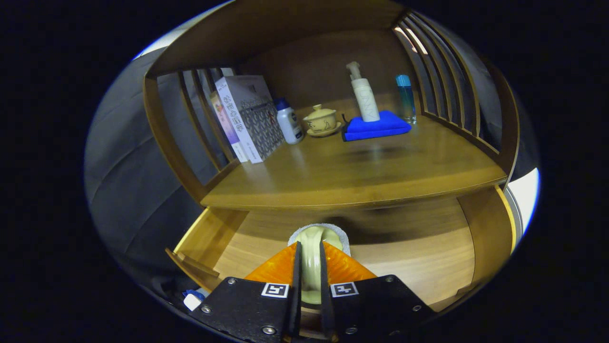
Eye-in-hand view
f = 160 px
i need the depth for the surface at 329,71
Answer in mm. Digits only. 341
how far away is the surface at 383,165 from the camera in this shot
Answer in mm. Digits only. 190
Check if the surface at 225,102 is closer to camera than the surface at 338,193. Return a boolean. false
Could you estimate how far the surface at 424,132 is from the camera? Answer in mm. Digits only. 238
